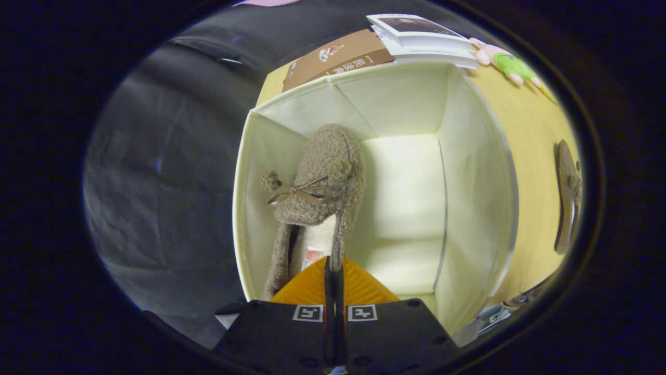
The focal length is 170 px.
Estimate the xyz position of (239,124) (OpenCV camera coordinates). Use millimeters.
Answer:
(-413, -339, 580)

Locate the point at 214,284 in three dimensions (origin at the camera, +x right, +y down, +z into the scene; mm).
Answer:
(-465, 391, 430)

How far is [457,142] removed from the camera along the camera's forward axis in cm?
12.8

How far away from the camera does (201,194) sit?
0.46 m

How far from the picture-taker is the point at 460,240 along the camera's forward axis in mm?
133

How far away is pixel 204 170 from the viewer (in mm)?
473

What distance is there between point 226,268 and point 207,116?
67.7 centimetres

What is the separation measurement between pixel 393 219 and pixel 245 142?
22.0 cm

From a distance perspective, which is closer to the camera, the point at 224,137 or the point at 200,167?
the point at 200,167

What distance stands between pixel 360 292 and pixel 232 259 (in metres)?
0.66

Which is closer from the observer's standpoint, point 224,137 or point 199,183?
point 199,183

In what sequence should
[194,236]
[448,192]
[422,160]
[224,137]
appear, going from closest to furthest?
[448,192]
[422,160]
[194,236]
[224,137]

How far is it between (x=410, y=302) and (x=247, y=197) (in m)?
0.17

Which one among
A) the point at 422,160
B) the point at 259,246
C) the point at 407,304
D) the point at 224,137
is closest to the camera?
the point at 407,304

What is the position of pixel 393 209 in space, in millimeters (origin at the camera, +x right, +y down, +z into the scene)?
(79, 24, 234)

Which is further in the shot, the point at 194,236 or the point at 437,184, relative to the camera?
the point at 194,236

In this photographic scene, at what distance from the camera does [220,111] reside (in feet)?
1.61

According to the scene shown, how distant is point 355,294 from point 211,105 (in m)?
0.78

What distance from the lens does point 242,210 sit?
15.6 cm

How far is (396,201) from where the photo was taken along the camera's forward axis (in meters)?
0.23

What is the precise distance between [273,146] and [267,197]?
72 mm

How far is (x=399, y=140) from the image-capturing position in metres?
0.23

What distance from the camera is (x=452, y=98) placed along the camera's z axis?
0.10 metres
